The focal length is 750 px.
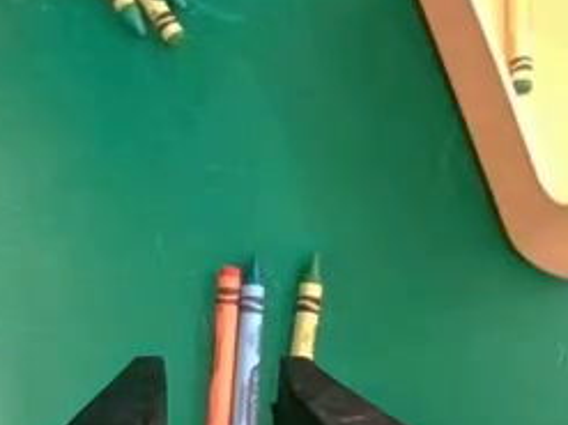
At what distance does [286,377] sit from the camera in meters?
0.10

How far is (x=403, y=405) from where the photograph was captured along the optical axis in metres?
0.29

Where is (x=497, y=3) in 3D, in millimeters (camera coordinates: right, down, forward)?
(92, -91, 360)

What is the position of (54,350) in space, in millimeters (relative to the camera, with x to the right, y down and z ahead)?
(-87, 52, 273)

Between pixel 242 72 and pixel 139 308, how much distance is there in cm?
11.1

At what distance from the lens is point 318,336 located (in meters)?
0.30

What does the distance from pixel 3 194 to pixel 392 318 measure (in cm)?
16.2

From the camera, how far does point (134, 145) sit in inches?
12.04

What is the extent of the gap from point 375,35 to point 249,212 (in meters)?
0.10

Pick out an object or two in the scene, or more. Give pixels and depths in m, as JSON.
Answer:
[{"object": "yellow crayon", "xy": [304, 325], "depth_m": 0.290}]

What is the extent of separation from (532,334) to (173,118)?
0.554ft

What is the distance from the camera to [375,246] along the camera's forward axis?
0.31 m

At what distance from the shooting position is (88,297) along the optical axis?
11.09 inches

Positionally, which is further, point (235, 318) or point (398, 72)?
point (398, 72)

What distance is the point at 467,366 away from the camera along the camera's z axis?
1.002 feet

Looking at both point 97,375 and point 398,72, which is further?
point 398,72

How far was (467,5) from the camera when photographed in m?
0.30

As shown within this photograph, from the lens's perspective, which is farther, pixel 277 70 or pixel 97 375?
pixel 277 70
